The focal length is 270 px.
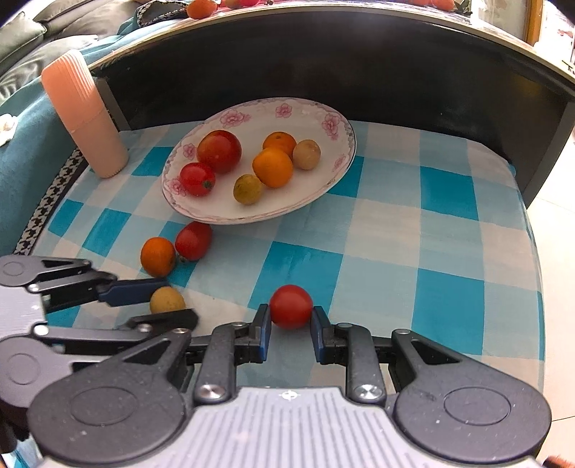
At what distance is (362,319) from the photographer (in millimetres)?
168

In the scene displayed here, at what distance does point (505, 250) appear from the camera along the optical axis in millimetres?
169

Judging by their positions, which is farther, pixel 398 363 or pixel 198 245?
pixel 198 245

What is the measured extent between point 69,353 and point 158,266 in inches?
4.19

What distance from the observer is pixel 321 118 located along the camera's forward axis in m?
0.253

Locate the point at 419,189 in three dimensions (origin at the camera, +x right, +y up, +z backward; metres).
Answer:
(0.118, 0.054, -0.215)

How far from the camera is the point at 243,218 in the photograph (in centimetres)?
18.4

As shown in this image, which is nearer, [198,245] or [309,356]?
[309,356]

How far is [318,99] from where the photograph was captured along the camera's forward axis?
26.1 cm

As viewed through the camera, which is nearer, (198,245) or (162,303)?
(162,303)

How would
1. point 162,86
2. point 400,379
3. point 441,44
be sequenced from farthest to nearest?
point 162,86
point 441,44
point 400,379

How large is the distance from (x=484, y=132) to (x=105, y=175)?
0.478 meters

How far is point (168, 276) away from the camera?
8.23 inches

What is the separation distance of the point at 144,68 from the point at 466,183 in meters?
0.405

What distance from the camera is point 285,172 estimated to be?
215 mm

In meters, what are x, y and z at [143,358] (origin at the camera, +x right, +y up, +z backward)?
(-0.046, -0.034, -0.071)

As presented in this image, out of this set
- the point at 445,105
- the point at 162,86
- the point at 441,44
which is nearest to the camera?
the point at 441,44

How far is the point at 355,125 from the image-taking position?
0.267 m

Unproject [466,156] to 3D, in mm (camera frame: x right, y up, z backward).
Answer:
(189, 99, -225)

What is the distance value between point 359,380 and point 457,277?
0.152 m

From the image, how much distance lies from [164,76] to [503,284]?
428 mm

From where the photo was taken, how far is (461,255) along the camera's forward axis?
0.176 meters

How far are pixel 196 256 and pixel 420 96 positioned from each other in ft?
0.858
